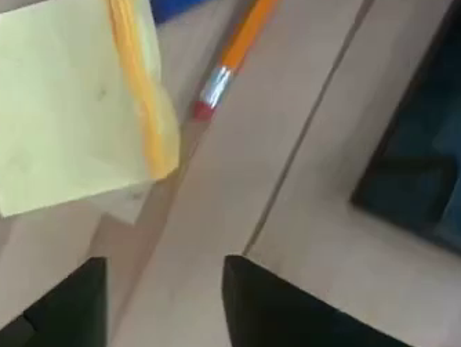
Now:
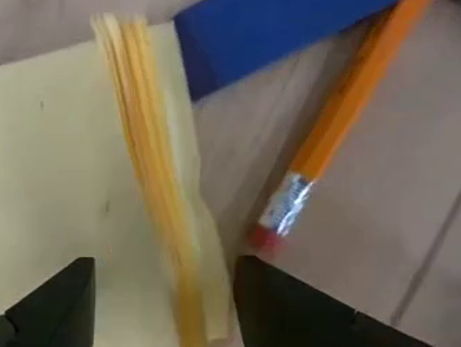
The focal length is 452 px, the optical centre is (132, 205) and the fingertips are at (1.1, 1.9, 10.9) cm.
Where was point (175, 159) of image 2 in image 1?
[146, 60]
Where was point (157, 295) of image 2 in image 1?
[133, 149]
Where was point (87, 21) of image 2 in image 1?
out of view
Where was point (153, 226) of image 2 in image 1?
[132, 102]
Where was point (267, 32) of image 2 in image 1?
out of view
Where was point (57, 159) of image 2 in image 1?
[71, 63]
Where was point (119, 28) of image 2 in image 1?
out of view
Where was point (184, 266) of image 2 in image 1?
[150, 124]
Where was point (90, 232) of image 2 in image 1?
[92, 110]
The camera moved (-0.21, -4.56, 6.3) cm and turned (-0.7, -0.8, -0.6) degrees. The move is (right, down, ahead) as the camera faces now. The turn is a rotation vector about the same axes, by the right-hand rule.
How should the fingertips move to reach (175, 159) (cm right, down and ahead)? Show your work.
Match in image 1: (146, 60)
Lens distortion: small
Corrected for the turn = (146, 60) rotated by (0.7, 0.8, 0.6) degrees = (154, 54)
Shift in y = 54 - 159 = -105 px
Pixels from centre = 54 - 205 = -151 px
Depth = (focal length · move down - pixels from centre · move ahead) / shift = (452 · (-4.56) - (-151) · 6.3) / (-105) = (-2061.12 - (-951.3)) / (-105) = -1109.82 / (-105) = 10.6 cm
Right of the camera = (x - centre x) · depth / focal length = (175 - 132) · 10.6 / 452 = 1.0 cm
Down from the camera = (y - centre y) · depth / focal length = (159 - 205) · 10.6 / 452 = -1.1 cm
From the fingertips = (right, down, depth) - fingertips = (1.0, -1.1, 10.6) - (1.1, 1.9, 10.9) = (-0.1, -3.0, -0.3) cm
Is that point where the fingertips would close? no
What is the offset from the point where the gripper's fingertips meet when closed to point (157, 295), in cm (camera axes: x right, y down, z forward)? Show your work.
Match in image 1: (133, 149)
Lens distortion: small
Corrected for the turn = (133, 149) rotated by (0.7, 0.8, 0.6) degrees = (140, 143)
Shift in y = 143 - 295 = -152 px
Pixels from centre = 143 - 205 = -62 px
Depth = (focal length · move down - pixels from centre · move ahead) / shift = (452 · (-4.56) - (-62) · 6.3) / (-152) = (-2061.12 - (-390.6)) / (-152) = -1670.52 / (-152) = 11.0 cm
Right of the camera = (x - centre x) · depth / focal length = (157 - 132) · 11.0 / 452 = 0.6 cm
Down from the camera = (y - centre y) · depth / focal length = (295 - 205) · 11.0 / 452 = 2.2 cm
From the fingertips = (right, down, depth) - fingertips = (0.6, 2.2, 11.0) - (1.1, 1.9, 10.9) = (-0.5, 0.3, 0.1) cm
Is that point where the fingertips would close? yes
